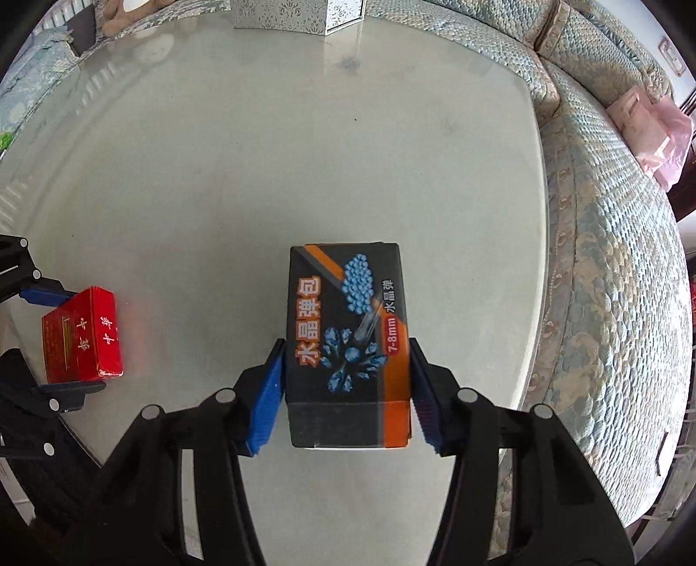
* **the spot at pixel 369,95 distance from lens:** 0.222 m
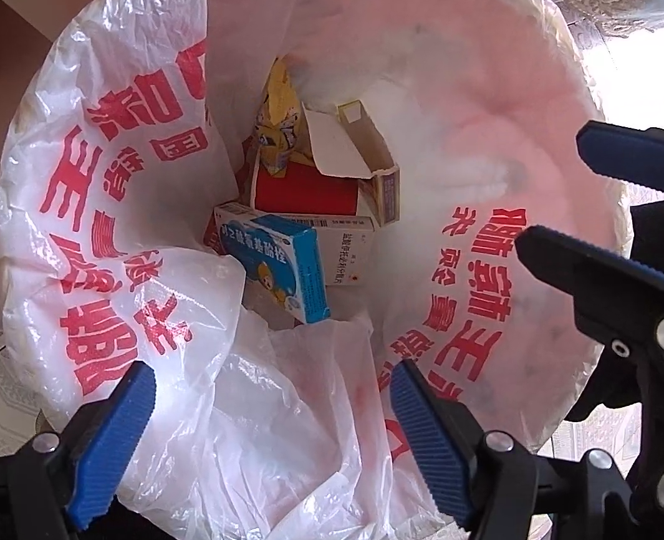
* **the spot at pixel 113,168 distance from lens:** 0.144 m
